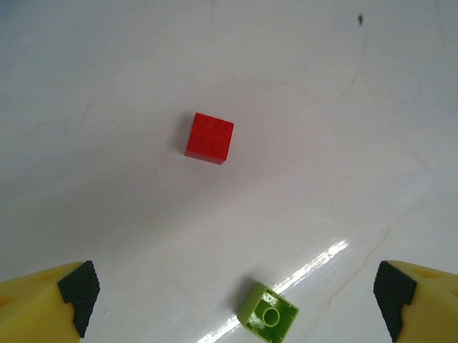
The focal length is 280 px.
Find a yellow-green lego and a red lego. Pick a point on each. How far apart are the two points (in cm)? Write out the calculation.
Yellow-green lego: at (268, 316), depth ~ 20.6 cm
Red lego: at (210, 138), depth ~ 21.6 cm
Difference across the image ~ 13.9 cm
Depth difference = 21.6 - 20.6 = 1.0 cm
Total distance = sqrt(difference across the image**2 + depth difference**2) = sqrt(13.9**2 + 1.0**2) = 13.9 cm
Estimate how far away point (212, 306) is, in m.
0.21
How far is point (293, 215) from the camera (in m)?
0.24
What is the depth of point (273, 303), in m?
0.21
